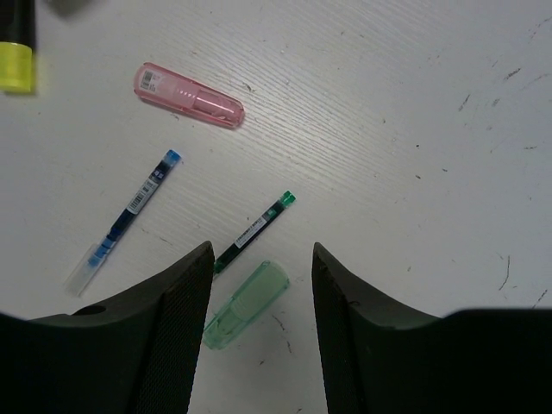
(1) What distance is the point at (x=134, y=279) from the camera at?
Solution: 27.4cm
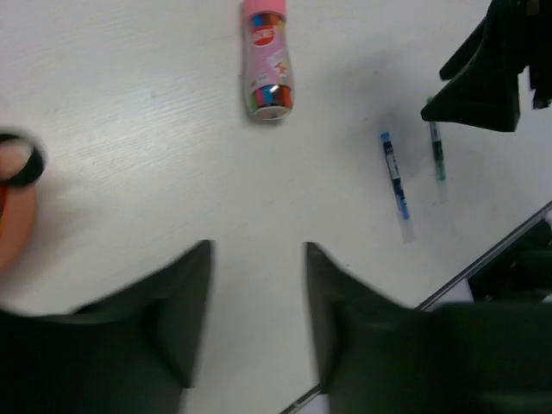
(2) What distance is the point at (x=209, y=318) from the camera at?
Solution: 33.5cm
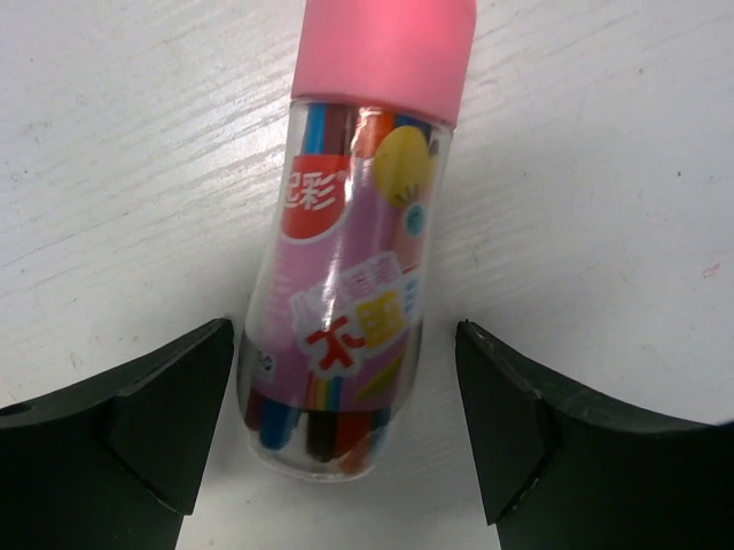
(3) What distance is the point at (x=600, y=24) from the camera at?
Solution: 13.0cm
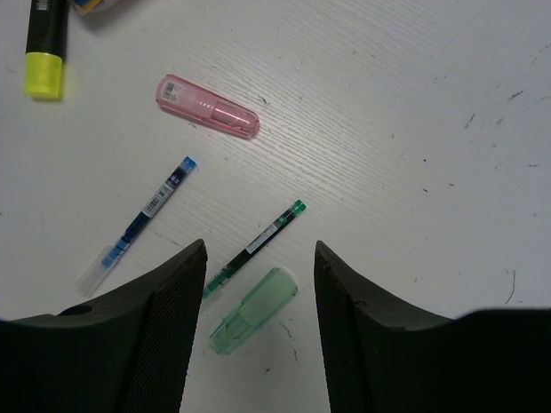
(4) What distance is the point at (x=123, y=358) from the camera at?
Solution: 6.7cm
